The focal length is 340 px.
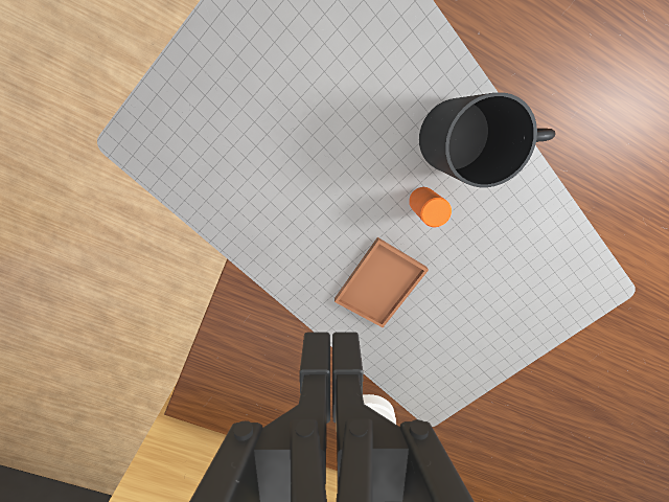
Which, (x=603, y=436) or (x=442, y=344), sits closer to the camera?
(x=442, y=344)

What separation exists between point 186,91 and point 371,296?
1.096 ft

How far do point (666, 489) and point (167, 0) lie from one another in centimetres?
156.4

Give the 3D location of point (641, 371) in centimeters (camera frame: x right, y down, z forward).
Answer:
(47.9, 18.8, 52.9)

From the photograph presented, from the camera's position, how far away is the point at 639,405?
1.821ft

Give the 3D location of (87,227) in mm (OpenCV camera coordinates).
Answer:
(-824, -78, 1131)

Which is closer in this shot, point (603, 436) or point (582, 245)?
point (582, 245)

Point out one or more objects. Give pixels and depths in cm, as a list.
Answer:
- tray (381, 282): 46.1 cm
- cylinder (430, 207): 36.3 cm
- mug (481, 138): 39.2 cm

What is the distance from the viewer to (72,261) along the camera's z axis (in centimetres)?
117.6

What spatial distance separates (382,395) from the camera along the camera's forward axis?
1.769ft

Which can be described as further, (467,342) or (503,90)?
(467,342)

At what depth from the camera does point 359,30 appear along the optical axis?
1.163 feet

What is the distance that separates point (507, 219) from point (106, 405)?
1678 mm

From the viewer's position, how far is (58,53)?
3.100 feet

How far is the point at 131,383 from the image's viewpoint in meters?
1.376

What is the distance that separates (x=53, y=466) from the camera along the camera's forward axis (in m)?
1.546

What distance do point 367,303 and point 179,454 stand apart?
383 mm

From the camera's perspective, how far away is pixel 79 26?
92.2 centimetres
